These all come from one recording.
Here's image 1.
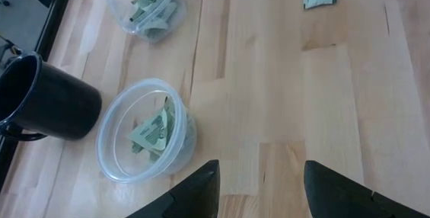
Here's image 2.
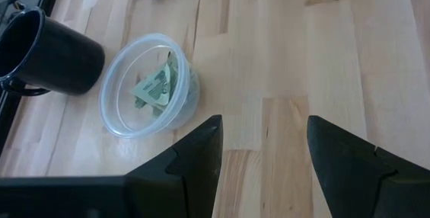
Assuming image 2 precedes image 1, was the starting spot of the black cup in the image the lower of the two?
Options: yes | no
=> no
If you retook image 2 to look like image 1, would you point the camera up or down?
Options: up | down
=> up
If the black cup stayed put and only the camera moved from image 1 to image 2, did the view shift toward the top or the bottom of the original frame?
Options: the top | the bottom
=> the bottom
